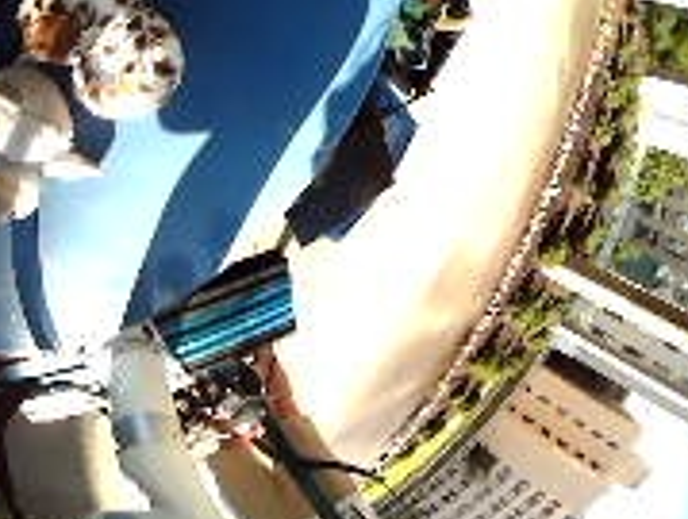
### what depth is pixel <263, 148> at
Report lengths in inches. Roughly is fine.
12 inches

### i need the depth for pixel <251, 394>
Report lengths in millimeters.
690 millimeters

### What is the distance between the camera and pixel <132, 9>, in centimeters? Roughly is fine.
12 centimeters

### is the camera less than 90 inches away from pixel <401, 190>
Yep

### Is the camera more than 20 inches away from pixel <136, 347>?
Nope

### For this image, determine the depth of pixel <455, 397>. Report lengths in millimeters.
4552 millimeters

